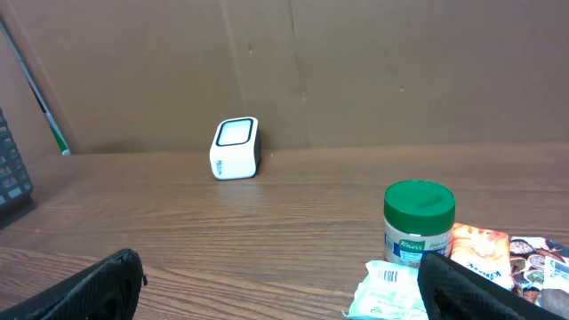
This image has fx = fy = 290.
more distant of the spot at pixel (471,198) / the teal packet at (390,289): The spot at pixel (471,198)
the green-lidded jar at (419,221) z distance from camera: 10.4in
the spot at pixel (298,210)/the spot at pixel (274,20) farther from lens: The spot at pixel (274,20)
